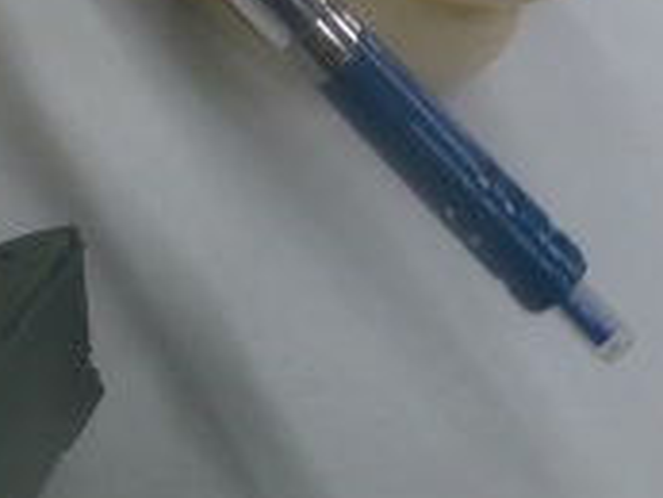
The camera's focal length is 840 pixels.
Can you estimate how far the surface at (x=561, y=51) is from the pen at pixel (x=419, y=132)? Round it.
19 centimeters
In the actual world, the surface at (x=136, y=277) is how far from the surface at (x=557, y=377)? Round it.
10 centimeters
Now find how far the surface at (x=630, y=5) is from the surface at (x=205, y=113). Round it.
23 centimeters
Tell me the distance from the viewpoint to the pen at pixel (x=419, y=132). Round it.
11 centimeters
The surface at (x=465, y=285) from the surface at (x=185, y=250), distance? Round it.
7 centimeters
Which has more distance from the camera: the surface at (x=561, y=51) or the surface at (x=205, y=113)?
the surface at (x=561, y=51)
